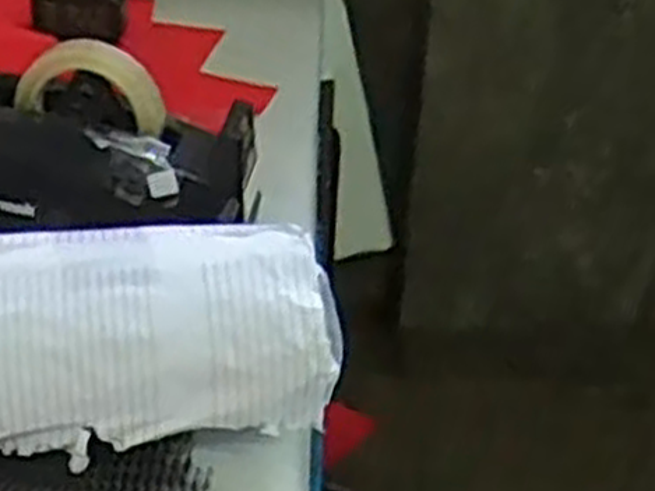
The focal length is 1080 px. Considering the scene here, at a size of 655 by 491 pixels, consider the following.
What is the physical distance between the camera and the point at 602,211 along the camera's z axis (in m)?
1.508

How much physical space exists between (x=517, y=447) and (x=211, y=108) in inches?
32.27

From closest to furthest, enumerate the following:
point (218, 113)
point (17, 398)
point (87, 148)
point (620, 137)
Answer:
point (17, 398) → point (87, 148) → point (218, 113) → point (620, 137)

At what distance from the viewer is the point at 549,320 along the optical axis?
1.629 meters

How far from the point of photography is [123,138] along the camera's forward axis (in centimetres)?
72.2

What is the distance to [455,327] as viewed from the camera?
1636mm

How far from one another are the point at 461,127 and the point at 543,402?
0.405 meters

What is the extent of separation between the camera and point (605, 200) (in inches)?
58.81

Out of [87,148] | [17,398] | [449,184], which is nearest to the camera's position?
[17,398]

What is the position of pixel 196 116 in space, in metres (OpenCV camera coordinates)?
(-0.126, -0.124, 1.033)

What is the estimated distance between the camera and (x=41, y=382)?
20.94 inches

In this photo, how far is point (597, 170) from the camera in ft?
4.839

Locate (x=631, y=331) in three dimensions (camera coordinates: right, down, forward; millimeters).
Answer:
(452, 128, 1660)

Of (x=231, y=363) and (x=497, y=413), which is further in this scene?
(x=497, y=413)

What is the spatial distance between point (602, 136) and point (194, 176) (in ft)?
2.830

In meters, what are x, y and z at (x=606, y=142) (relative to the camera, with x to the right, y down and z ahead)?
(0.365, -0.135, 1.461)

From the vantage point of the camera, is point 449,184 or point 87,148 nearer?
point 87,148

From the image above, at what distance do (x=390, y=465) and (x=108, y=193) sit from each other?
0.992 metres

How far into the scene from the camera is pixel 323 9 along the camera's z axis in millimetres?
1232

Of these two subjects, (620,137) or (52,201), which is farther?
(620,137)

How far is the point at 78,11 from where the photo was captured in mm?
1024

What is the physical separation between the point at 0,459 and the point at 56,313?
88 mm

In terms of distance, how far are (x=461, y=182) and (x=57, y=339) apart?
3.675 feet
